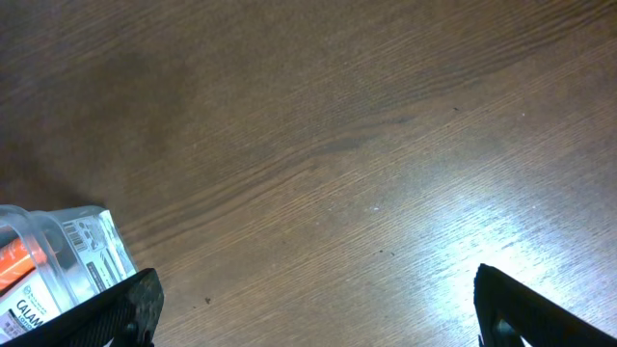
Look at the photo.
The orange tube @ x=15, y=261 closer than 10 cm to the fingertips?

no

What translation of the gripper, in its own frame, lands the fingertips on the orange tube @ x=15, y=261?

left by 23.0 cm, down by 9.5 cm, forward by 12.1 cm

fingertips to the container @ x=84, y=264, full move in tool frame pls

left by 15.3 cm, down by 7.6 cm, forward by 9.5 cm

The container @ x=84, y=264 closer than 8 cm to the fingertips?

no

